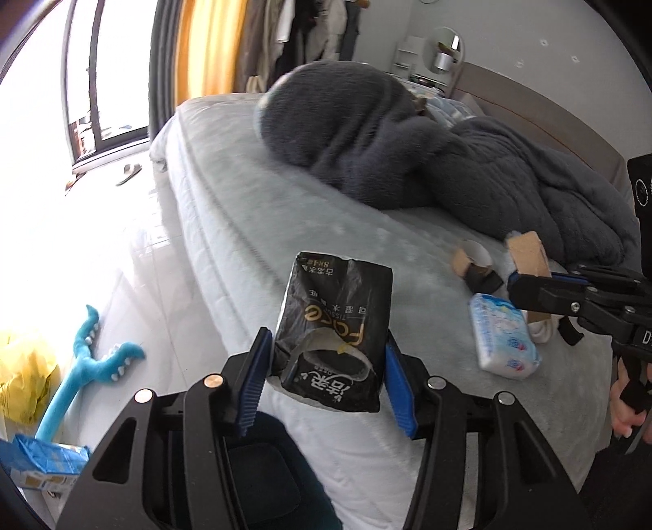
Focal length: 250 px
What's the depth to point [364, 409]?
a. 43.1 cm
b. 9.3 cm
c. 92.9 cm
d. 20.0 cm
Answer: b
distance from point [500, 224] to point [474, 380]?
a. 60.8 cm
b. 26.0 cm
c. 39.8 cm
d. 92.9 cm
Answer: b
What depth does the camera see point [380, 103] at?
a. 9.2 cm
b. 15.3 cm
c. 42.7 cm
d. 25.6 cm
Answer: d
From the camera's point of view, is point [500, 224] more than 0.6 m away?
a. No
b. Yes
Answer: a
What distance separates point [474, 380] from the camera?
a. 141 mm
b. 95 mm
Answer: a
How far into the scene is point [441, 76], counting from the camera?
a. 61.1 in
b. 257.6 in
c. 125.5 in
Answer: a
